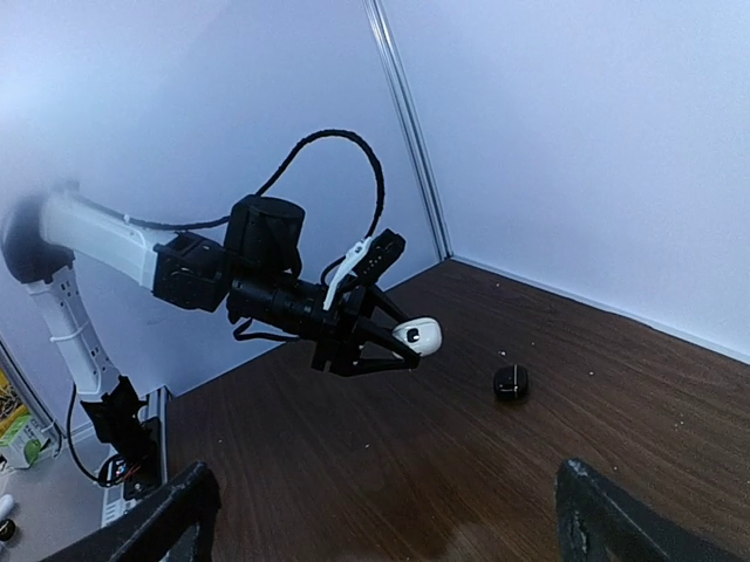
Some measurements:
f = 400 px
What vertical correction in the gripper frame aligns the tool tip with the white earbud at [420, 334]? down: 4.9 inches
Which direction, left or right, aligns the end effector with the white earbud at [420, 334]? right
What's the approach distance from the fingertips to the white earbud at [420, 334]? 11.0 inches
